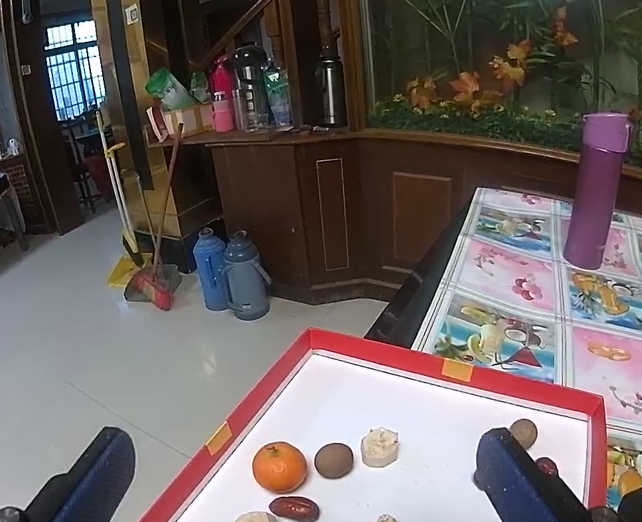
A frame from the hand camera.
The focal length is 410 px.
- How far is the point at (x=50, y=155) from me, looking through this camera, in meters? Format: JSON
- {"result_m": 2.855}
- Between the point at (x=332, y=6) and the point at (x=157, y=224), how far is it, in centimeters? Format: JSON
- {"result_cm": 139.5}
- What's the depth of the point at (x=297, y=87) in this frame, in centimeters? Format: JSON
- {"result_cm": 150.8}
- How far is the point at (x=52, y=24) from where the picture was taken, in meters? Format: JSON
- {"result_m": 3.675}
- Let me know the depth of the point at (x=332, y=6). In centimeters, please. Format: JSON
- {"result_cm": 150.6}
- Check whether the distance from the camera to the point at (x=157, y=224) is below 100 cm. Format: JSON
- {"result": false}
